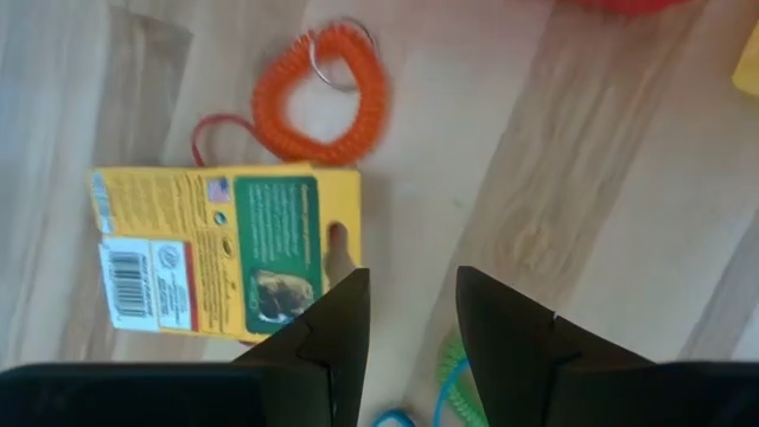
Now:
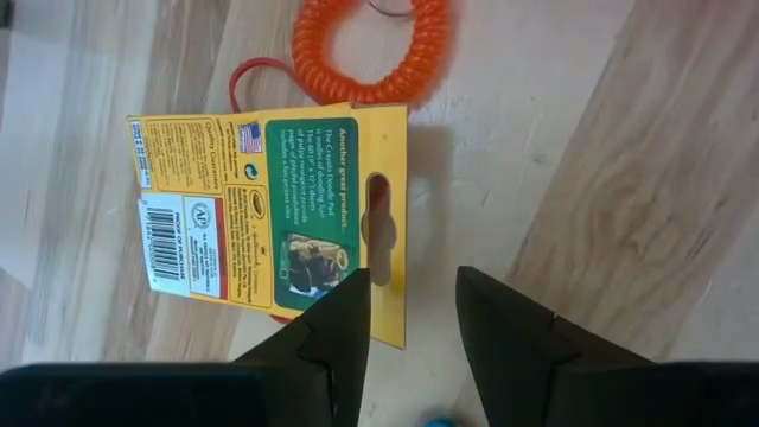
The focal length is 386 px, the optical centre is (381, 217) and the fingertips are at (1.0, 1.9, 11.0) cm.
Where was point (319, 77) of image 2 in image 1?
[279, 137]
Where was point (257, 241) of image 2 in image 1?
[228, 278]
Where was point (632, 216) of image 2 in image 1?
[525, 245]
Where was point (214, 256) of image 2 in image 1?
[183, 293]
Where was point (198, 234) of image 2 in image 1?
[166, 274]
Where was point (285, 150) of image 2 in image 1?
[252, 200]
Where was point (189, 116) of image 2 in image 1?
[155, 169]
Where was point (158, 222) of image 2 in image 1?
[121, 264]
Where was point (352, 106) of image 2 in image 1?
[312, 166]
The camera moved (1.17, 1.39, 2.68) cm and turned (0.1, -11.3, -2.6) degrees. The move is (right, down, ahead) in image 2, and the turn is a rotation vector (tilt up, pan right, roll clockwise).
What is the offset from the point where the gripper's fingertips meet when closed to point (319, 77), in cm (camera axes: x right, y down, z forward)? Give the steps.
Same point in image 1: (279, 137)
Lens distortion: small
With the camera's turn undone = (279, 137) rotated by (-0.1, 11.3, 2.6) degrees = (361, 137)
Disparity in y = 137 - 77 = 60 px
Pixels from centre = 137 - 217 = -80 px
Depth = (focal length × move down - pixels from centre × move ahead) / disparity = (386 × 1.39 - (-80) × 2.68) / 60 = (536.54 - (-214.4)) / 60 = 750.94 / 60 = 12.5 cm
Right of the camera = (x - centre x) × depth / focal length = (319 - 381) × 12.5 / 386 = -2.0 cm
Down from the camera = (y - centre y) × depth / focal length = (77 - 217) × 12.5 / 386 = -4.5 cm
From the fingertips = (right, down, depth) - fingertips = (-2.0, -4.5, 12.5) - (1.0, 1.9, 11.0) = (-3.0, -6.4, 1.5) cm
Between the fingers? no
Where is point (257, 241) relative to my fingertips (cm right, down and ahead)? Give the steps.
Same point in image 1: (228, 278)
Lens distortion: small
With the camera's turn undone = (228, 278) rotated by (-0.1, 11.3, 2.6) degrees = (308, 270)
Disparity in x = 308 - 257 = 51 px
Pixels from centre = 308 - 381 = -73 px
Depth = (focal length × move right - pixels from centre × move ahead) / disparity = (386 × 1.17 - (-73) × 2.68) / 51 = (451.62 - (-195.64)) / 51 = 647.26 / 51 = 12.7 cm
Right of the camera = (x - centre x) × depth / focal length = (257 - 381) × 12.7 / 386 = -4.1 cm
Down from the camera = (y - centre y) × depth / focal length = (241 - 217) × 12.7 / 386 = 0.8 cm
From the fingertips = (right, down, depth) - fingertips = (-4.1, 0.8, 12.7) - (1.0, 1.9, 11.0) = (-5.1, -1.1, 1.7) cm
Between the fingers? no
